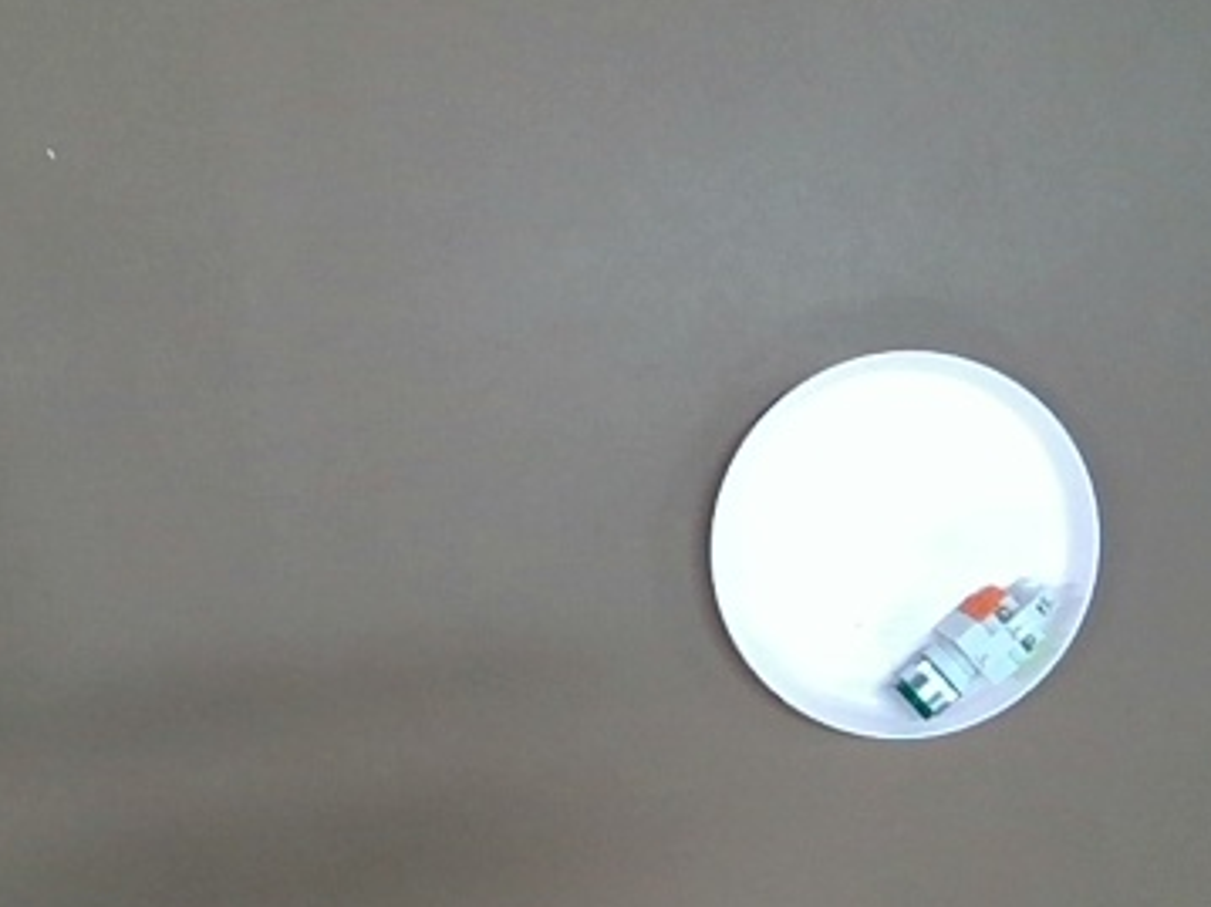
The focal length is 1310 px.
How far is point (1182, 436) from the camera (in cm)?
62.8
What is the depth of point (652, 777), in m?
0.648
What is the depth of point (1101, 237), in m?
0.618
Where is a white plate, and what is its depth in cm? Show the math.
Position in the image: (909, 483)
Opposite edges: (713, 544), (1097, 544)
Size in the image = 1097 - 713 = 384 px
Physical size: about 18.4 cm
Depth = focal length * physical size / size in the image = 1310 * 18.4 / 384 = 62.8 cm
